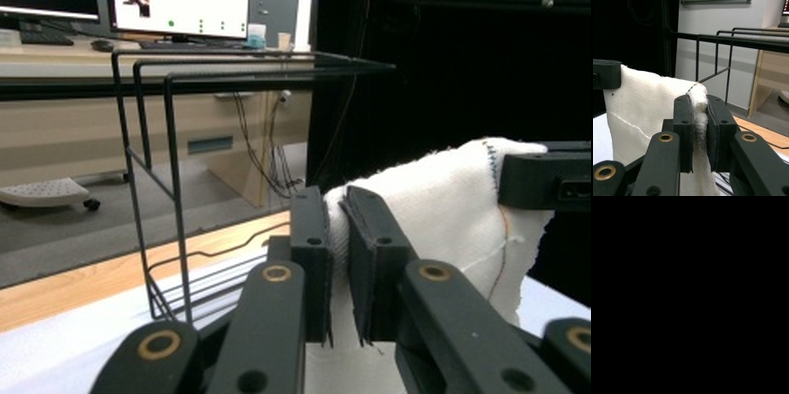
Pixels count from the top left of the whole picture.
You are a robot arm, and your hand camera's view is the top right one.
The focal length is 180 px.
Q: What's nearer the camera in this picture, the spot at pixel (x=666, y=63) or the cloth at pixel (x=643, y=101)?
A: cloth at pixel (x=643, y=101)
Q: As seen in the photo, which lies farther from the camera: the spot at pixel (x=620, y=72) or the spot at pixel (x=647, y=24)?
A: spot at pixel (x=647, y=24)
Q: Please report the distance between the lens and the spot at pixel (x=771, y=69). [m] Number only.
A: 1.4
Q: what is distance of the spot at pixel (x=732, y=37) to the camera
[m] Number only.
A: 1.1
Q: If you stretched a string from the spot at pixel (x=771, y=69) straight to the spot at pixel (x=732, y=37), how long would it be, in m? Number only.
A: 0.5
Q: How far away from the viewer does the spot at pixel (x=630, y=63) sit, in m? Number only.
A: 1.5
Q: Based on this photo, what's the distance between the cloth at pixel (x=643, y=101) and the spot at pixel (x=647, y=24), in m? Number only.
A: 1.5
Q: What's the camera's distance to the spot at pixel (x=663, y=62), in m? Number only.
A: 1.6
